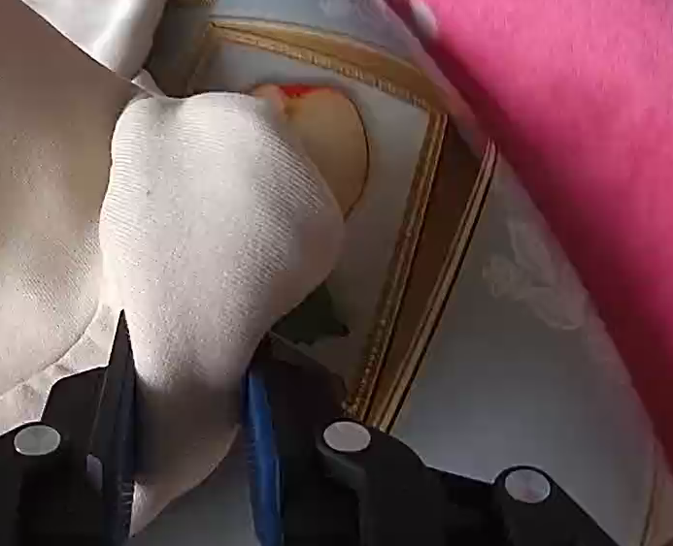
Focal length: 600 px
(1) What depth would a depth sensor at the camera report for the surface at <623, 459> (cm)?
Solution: 13.6 centimetres.
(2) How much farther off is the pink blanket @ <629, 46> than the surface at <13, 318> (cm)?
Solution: 7.1 centimetres.
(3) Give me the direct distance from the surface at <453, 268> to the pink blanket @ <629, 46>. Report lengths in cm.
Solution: 12.6 centimetres.
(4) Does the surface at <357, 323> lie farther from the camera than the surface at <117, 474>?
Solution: Yes.
